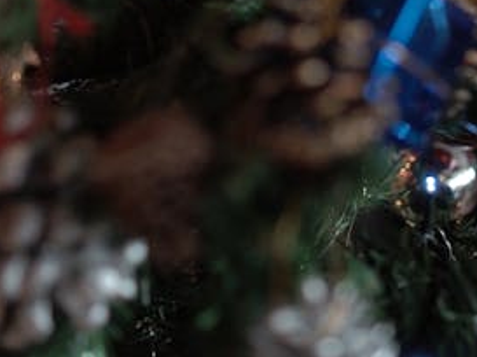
The image puts the blue ornament near (411, 48) at a depth of 0.558m.
Of the shiny silver ball ornament near (449, 179) and the glittered pine cone near (18, 242), the more remote from the camera is the shiny silver ball ornament.
The scene depth at pixel (331, 74) is 0.517m.
The distance from the camera to pixel (331, 72) is 0.517m.
The z-distance from the camera to pixel (32, 179) is 0.522m.
Pixel (110, 287) sits 0.522m from the camera.
Measured point to point, pixel (331, 74) and the glittered pine cone near (18, 242) are 0.114m apart.
